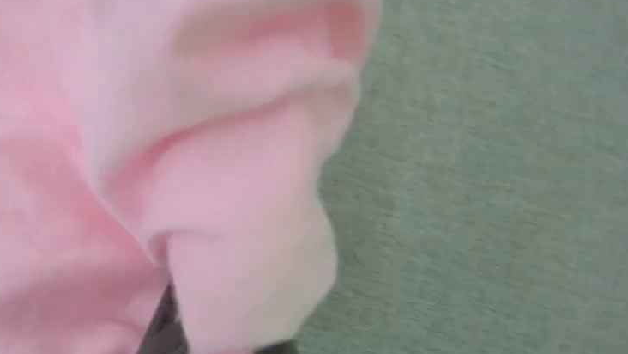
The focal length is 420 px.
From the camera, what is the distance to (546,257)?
0.160 metres

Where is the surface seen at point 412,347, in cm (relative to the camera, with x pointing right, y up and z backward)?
(3.1, -5.6, -14.4)

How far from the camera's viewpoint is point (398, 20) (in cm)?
15.9

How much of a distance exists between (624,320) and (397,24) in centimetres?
12.9

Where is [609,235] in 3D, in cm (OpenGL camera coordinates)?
(10.1, -2.1, -16.9)

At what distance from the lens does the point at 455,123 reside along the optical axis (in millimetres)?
158

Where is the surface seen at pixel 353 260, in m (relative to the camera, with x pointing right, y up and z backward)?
(0.012, -0.027, -0.141)

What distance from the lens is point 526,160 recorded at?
0.538 feet

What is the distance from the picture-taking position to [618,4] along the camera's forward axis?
0.619ft

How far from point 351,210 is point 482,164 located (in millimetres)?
49

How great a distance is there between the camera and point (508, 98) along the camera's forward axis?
16.6 centimetres

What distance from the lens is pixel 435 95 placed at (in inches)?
6.22

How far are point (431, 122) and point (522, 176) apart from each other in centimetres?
3.7

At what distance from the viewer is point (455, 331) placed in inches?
5.82

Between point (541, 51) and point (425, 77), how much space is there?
4.7 centimetres

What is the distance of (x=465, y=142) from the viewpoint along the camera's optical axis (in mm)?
158

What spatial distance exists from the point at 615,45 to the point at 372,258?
0.412ft

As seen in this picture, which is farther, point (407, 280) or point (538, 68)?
point (538, 68)
